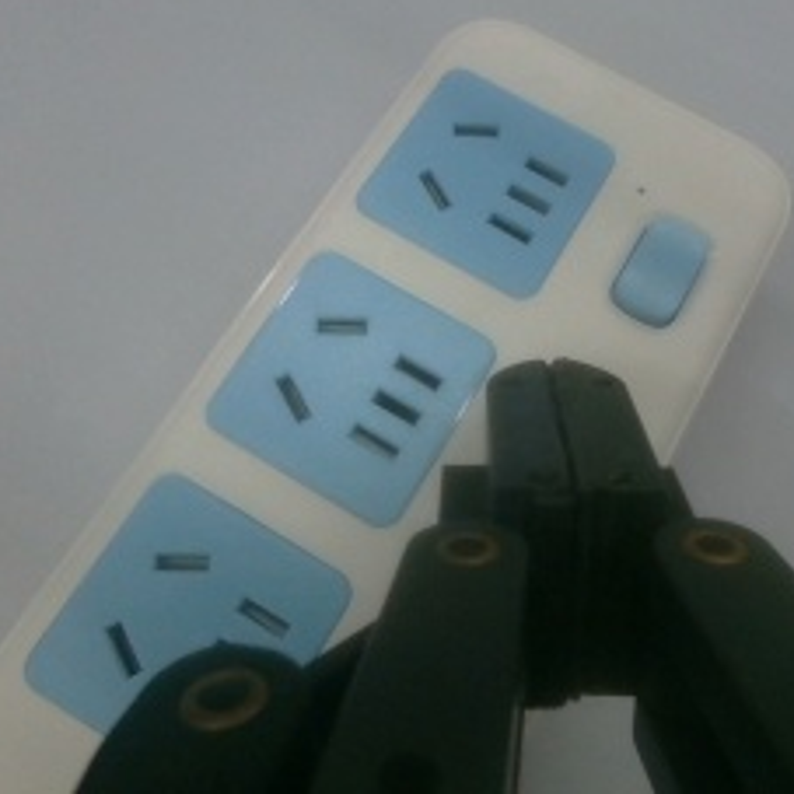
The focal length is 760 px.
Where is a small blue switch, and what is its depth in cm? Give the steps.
Pixel: (655, 278)
Endpoints: (632, 256), (691, 286)
Apparent span = sqrt((691 - 632)**2 + (286 - 256)**2) = 66 px
Physical span ~ 1.1 cm
Distance from the camera = focal length * physical span / apparent span = 760 * 1.1 / 66 = 12.7 cm
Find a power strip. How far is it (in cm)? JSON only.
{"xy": [547, 225], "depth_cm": 13.1}
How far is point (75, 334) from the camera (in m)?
0.151
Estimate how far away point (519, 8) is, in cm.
17.9
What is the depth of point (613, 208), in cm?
13.2
